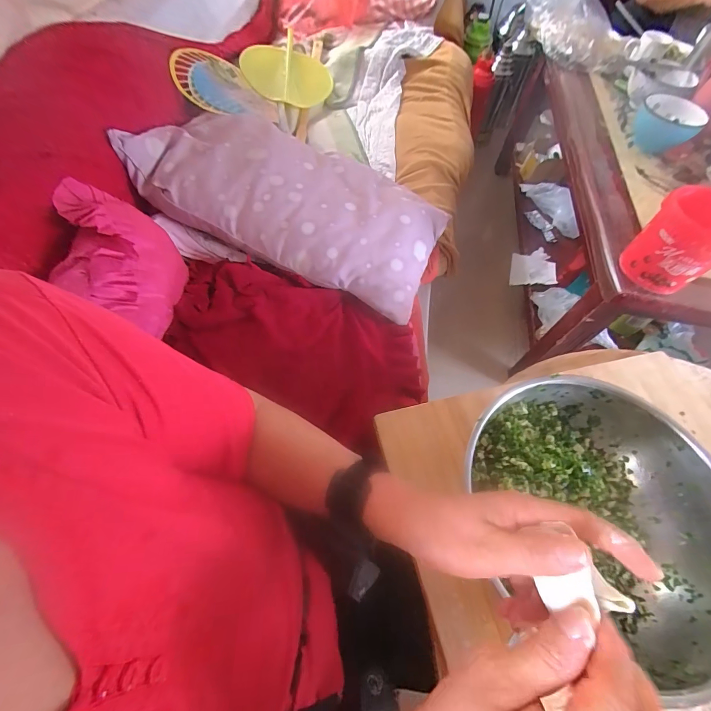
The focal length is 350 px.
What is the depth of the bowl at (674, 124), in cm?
86.1
